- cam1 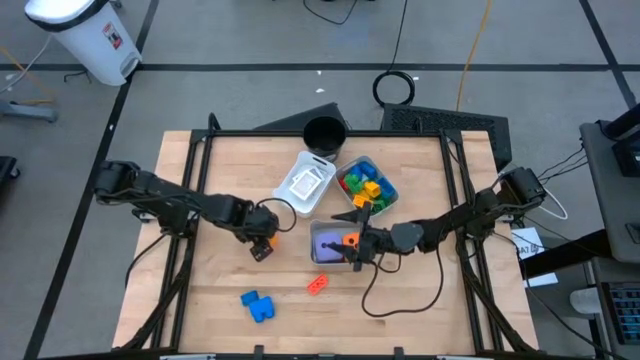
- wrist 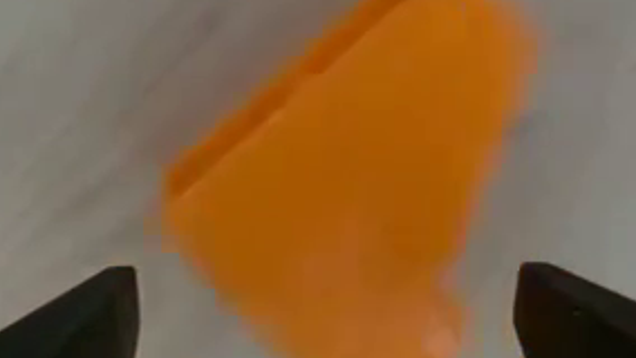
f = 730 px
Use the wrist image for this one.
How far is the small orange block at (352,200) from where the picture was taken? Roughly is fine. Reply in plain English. I'd say 13 centimetres.
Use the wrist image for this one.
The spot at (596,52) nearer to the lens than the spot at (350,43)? No
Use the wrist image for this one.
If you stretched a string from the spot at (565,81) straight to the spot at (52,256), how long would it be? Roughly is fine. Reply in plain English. Approximately 11 centimetres.
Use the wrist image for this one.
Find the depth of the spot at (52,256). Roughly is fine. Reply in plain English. The spot at (52,256) sits about 14 centimetres away.
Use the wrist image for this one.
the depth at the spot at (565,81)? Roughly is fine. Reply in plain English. The depth is 15 centimetres.
